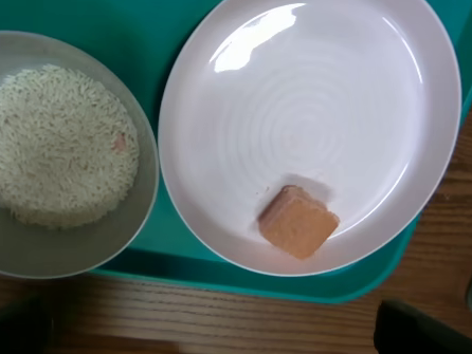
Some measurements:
How far do the arm's fingertips sit from the white plate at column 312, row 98? A rough figure will do. Say it as you would aloud.

Sixteen centimetres.

